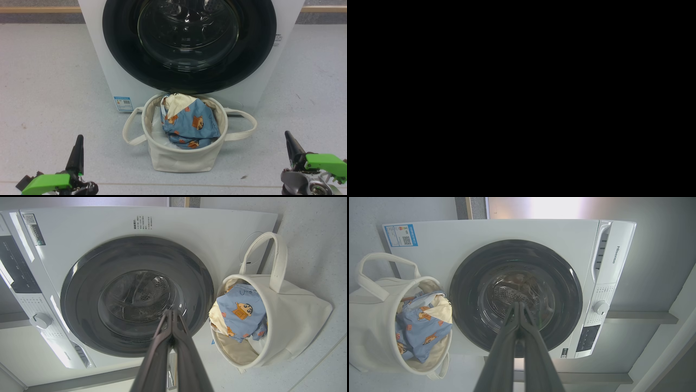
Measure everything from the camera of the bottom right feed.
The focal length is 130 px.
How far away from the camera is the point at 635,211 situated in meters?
1.062

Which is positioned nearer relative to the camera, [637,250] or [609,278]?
[609,278]

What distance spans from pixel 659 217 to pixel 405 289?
5.691ft

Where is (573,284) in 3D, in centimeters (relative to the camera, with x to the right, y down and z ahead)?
(17.3, -2.2, 44.4)

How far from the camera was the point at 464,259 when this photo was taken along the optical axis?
18.02 inches

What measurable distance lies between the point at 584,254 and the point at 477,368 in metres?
1.579

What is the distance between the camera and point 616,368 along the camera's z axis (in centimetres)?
174.4

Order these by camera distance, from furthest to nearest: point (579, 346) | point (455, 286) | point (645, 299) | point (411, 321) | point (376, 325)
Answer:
point (645, 299) > point (579, 346) > point (455, 286) > point (411, 321) > point (376, 325)

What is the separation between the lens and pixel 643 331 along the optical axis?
1466 millimetres

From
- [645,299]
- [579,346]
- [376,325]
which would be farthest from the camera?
[645,299]

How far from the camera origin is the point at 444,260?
462mm

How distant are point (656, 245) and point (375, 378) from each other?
1.989m

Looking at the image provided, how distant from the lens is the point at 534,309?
22.24 inches

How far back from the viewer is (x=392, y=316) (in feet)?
0.975

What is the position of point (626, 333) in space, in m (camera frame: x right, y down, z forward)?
(1.206, 0.490, 1.485)

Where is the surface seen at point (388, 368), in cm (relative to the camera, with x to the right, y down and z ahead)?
(-38.2, 22.2, 36.3)

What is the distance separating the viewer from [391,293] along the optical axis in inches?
12.70

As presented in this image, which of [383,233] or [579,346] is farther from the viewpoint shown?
[579,346]

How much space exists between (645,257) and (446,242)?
62.55 inches

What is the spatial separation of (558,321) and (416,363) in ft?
1.722

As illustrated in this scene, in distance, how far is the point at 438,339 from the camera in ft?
1.568

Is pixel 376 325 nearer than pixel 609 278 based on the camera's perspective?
Yes

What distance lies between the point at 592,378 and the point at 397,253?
7.703 ft
